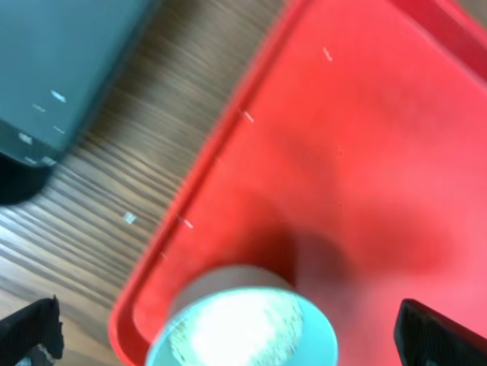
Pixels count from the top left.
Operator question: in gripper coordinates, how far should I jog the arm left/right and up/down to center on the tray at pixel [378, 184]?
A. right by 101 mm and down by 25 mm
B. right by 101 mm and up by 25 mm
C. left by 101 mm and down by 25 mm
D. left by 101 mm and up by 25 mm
A. right by 101 mm and down by 25 mm

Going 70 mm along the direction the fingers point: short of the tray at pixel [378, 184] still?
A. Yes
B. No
A. Yes

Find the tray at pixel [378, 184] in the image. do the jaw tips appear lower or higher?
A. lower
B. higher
A. lower

